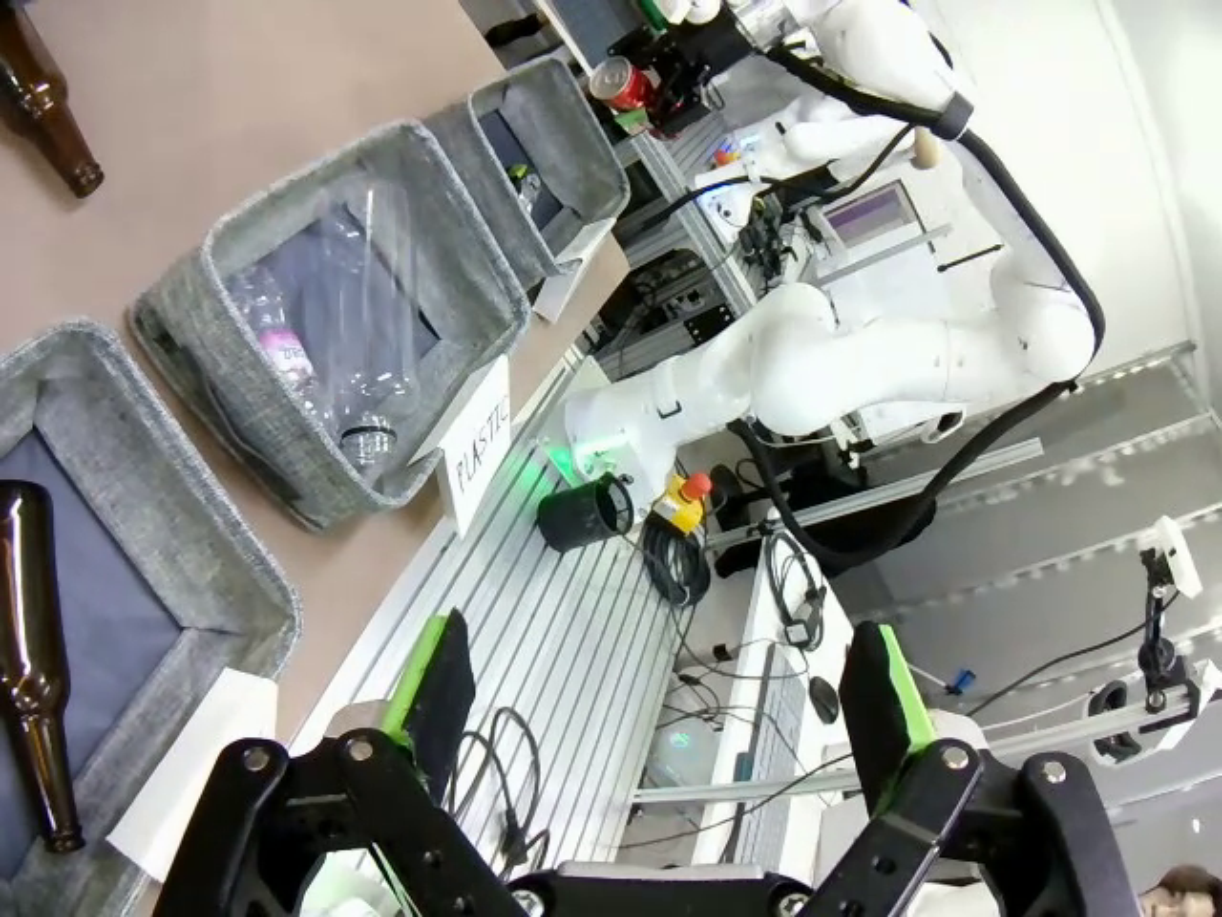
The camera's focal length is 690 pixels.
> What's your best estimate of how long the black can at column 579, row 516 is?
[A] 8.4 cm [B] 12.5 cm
B
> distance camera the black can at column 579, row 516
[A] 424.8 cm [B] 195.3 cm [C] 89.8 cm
C
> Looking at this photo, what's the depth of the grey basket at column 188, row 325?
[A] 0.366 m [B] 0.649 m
A
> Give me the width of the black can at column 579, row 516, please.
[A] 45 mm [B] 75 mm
B
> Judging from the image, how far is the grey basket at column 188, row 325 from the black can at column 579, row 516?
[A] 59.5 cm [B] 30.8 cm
A
